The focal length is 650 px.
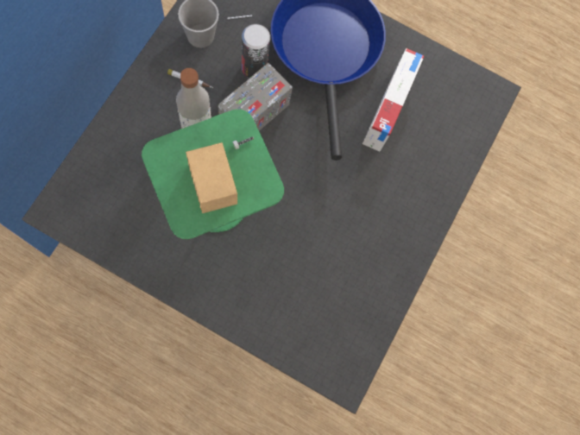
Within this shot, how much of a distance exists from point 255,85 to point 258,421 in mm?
1229

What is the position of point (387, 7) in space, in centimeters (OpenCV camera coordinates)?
(37.4, -81.0, 251.1)

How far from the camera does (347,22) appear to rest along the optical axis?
140.5 centimetres

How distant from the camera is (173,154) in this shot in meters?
1.118

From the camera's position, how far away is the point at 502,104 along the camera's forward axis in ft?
4.555

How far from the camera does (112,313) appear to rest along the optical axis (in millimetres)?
2134

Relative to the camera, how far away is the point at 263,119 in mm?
1292

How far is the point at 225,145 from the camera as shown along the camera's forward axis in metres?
1.130

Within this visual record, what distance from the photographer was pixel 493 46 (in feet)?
8.215

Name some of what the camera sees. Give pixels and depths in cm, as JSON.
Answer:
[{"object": "pan", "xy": [329, 46], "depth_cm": 138.7}, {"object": "can", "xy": [255, 49], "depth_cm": 123.3}, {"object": "box", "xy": [212, 178], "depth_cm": 104.9}]

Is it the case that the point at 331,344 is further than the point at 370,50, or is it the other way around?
the point at 370,50

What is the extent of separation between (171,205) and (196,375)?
114.8cm

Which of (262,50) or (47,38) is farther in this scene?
(47,38)

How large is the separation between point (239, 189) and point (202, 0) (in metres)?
0.447

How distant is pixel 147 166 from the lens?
3.639 ft

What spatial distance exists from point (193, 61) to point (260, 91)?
0.192 metres

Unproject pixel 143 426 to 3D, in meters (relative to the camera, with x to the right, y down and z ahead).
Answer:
(-0.463, 0.663, 2.053)

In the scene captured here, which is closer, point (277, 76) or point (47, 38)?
point (277, 76)
